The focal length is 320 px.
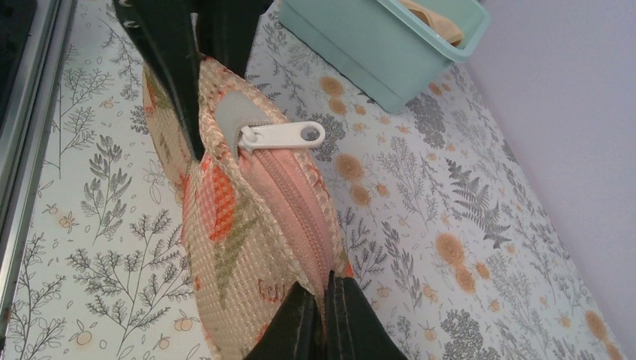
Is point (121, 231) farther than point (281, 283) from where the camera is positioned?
Yes

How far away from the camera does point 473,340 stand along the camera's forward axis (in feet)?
1.21

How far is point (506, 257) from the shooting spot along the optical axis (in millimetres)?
463

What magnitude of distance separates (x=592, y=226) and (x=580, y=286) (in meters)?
0.10

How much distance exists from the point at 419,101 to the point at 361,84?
5.16 inches

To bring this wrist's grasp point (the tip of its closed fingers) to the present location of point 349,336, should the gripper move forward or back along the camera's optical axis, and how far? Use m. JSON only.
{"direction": "back", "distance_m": 0.031}

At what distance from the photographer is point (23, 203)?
0.854ft

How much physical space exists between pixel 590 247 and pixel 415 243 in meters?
0.33

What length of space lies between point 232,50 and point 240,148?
47 millimetres

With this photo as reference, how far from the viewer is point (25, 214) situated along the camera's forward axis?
0.26 meters

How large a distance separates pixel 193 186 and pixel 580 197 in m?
0.62

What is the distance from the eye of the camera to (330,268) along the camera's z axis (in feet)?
0.28

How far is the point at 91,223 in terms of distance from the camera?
0.894ft

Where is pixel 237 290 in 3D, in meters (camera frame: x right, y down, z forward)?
(-0.029, 0.038, 0.114)

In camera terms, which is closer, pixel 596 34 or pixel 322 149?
pixel 322 149

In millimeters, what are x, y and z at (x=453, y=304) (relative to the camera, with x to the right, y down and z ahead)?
(160, 146, 383)

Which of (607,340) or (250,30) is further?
(607,340)

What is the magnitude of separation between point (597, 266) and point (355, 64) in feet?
1.62

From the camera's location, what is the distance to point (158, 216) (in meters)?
0.30

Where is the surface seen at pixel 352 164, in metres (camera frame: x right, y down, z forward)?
(0.045, -0.024, 0.430)

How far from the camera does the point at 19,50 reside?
0.31 m

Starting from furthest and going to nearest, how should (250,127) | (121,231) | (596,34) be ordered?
(596,34), (121,231), (250,127)

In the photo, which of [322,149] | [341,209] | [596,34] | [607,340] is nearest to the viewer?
[341,209]

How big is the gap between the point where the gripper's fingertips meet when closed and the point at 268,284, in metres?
0.02

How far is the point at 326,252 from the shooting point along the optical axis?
8.6 cm

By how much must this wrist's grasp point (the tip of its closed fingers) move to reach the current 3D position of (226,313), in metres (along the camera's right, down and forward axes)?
(-0.037, 0.015, 0.025)

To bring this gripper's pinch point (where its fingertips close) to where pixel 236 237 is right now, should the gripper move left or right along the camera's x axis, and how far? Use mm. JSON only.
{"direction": "left", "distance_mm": 30}
